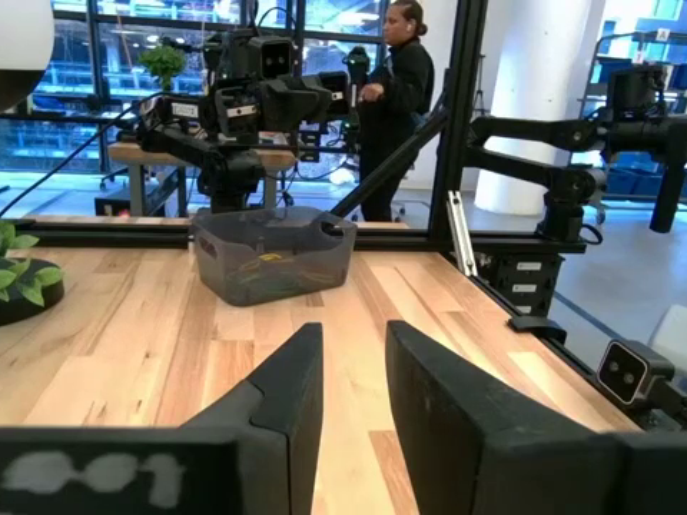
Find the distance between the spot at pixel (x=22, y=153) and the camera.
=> Its depth is about 3.58 meters.
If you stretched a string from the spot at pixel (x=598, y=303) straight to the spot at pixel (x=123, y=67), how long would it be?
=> It's about 3.62 meters.
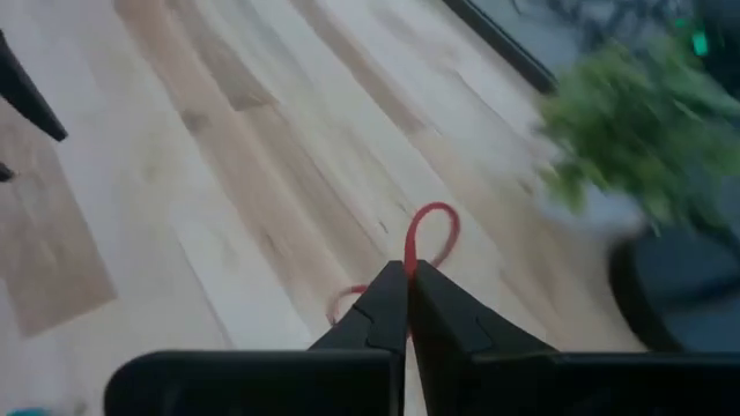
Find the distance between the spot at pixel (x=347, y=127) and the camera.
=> Its depth is about 0.35 meters.
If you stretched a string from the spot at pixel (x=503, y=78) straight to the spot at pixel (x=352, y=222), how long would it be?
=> It's about 0.31 meters.
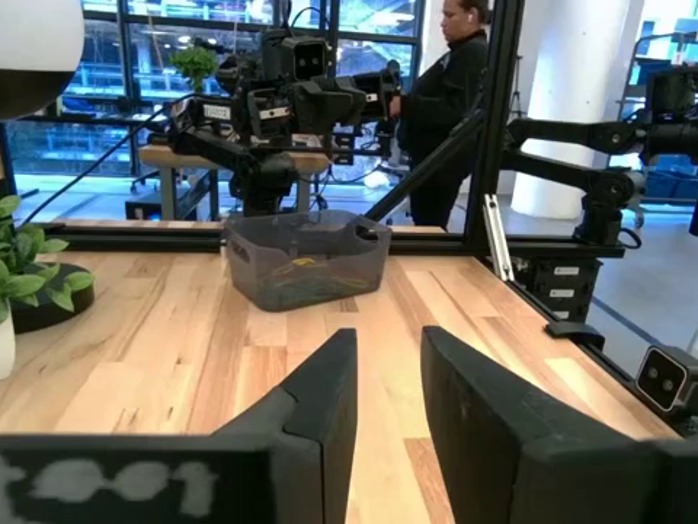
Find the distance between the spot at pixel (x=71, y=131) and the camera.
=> Its depth is about 3.67 meters.
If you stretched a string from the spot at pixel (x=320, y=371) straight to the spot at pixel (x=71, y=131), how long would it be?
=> It's about 4.31 meters.
